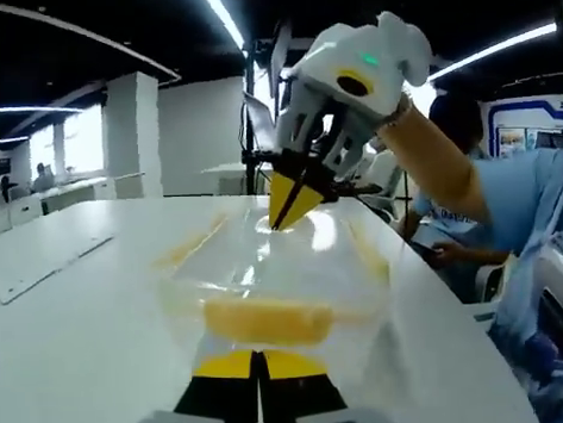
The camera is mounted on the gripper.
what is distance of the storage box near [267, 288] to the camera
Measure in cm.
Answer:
24
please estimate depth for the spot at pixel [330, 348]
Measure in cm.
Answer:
16
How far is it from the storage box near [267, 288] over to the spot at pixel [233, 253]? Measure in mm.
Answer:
108
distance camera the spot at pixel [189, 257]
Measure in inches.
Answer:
12
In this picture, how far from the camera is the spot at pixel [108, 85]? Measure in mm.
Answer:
3592
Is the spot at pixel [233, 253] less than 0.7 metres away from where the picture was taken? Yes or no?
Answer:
yes
